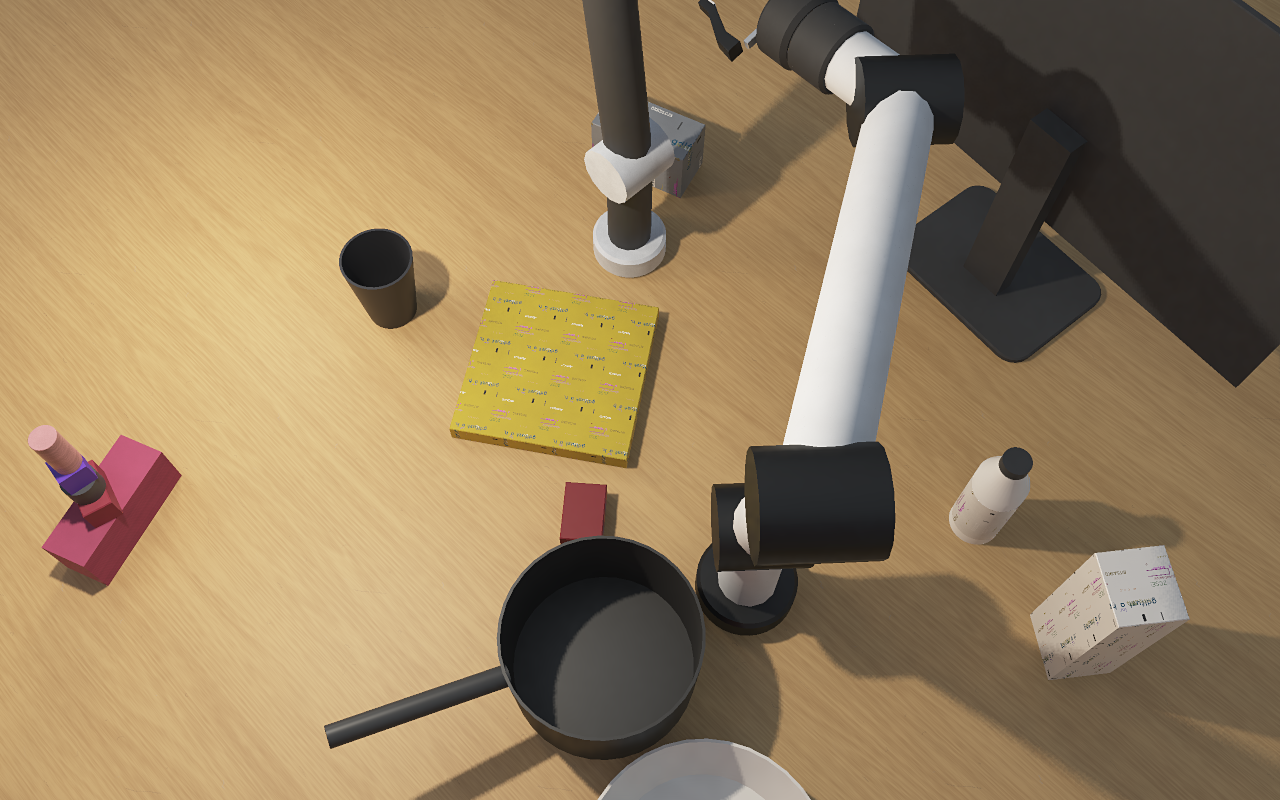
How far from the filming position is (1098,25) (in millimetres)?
1085

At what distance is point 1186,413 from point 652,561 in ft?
2.187

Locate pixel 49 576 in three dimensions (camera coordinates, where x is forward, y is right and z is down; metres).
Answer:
(1.250, -0.637, 0.190)

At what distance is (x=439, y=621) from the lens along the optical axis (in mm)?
1230

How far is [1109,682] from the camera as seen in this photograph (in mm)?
1206

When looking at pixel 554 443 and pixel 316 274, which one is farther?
pixel 316 274

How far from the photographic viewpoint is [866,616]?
4.057 ft

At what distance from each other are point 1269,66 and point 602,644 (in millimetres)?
817

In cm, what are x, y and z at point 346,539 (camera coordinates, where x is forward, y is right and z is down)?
(127.2, -32.2, 15.3)

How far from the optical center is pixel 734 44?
112.6 cm

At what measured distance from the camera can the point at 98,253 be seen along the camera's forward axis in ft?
4.726

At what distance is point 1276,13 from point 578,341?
1.122 m

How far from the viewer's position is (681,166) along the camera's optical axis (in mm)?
1429

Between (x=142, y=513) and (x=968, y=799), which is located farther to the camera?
(x=142, y=513)

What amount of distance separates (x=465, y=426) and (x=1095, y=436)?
0.723 m

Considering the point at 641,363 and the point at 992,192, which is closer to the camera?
the point at 641,363

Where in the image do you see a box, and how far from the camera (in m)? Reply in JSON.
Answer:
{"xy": [1108, 612], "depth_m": 1.050}

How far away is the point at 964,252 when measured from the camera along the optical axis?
1439mm
